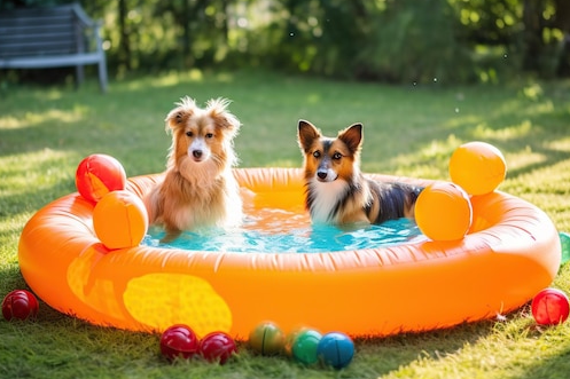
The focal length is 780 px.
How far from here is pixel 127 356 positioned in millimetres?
4029

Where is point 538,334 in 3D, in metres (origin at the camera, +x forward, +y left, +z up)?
(4.28, -1.38, -0.79)

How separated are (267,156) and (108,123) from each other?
9.62ft

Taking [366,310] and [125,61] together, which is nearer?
[366,310]

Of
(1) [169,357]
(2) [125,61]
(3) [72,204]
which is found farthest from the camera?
(2) [125,61]

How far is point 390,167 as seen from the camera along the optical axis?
27.5 ft

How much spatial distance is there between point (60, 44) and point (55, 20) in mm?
438

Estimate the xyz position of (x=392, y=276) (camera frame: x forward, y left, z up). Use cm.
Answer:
(408, -56, -45)

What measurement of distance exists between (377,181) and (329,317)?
8.13ft

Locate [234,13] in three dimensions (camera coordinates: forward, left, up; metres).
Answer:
(17.30, 1.12, 3.91)

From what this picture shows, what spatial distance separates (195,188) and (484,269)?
2316 mm

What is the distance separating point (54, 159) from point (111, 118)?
2818 millimetres

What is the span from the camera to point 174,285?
414 centimetres

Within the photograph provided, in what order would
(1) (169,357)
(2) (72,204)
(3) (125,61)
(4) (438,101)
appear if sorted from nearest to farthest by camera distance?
(1) (169,357) < (2) (72,204) < (4) (438,101) < (3) (125,61)

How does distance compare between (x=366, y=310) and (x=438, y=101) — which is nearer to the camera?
(x=366, y=310)

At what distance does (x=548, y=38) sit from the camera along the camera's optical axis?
14802 mm

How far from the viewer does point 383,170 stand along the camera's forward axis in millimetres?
8272

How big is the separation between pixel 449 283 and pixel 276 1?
12.9 metres

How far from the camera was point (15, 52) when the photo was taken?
46.0ft

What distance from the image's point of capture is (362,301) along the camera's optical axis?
161 inches

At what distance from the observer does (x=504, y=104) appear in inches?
476

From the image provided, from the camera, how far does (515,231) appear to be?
15.3 ft

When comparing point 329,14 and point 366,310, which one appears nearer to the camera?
point 366,310
